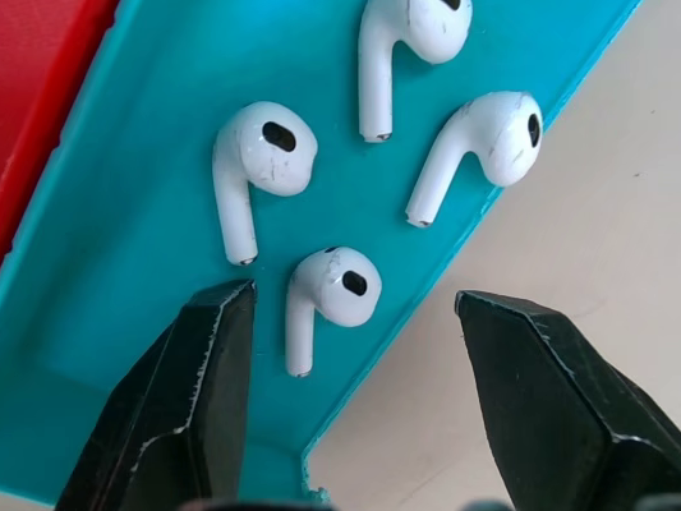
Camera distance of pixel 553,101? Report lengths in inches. Approx. 4.0 inches.
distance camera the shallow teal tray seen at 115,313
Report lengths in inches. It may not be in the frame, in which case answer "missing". Approx. 3.8 inches.
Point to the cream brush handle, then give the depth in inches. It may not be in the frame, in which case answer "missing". missing
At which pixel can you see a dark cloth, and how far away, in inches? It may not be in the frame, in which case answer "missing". missing
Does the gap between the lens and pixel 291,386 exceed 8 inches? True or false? False.
